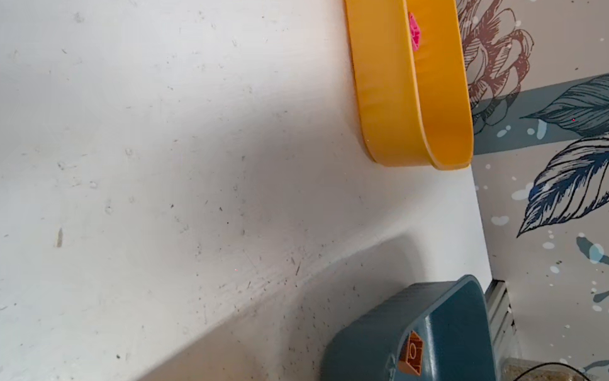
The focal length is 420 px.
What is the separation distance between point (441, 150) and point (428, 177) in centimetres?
6.3

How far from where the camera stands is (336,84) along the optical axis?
41.5 centimetres

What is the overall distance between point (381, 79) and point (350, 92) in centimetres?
3.4

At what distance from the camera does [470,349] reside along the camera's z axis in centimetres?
50.3

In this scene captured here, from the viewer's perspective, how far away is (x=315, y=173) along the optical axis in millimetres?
369

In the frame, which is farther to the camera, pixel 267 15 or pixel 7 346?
pixel 267 15

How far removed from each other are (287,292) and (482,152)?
584mm

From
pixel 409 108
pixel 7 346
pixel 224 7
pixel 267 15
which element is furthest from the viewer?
pixel 409 108

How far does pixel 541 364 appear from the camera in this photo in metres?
0.747

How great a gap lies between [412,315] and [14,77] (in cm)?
31.1

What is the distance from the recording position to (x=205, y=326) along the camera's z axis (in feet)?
0.841

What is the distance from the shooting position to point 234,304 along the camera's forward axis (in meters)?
0.278

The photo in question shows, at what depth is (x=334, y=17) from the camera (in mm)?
423

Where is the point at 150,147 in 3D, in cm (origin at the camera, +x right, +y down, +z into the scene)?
(-8.9, -2.4, 23.4)

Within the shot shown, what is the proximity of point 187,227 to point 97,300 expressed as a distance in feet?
0.218

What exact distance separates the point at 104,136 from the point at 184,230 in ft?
0.230

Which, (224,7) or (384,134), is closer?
(224,7)

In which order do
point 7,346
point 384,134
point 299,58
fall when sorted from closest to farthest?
point 7,346
point 299,58
point 384,134

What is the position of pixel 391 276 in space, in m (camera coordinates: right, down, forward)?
(0.087, 0.083, 0.468)

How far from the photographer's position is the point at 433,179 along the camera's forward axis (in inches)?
23.49

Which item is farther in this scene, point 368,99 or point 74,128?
point 368,99

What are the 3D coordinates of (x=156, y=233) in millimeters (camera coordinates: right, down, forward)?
(-85, 23, 233)

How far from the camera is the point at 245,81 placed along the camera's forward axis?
1.001ft
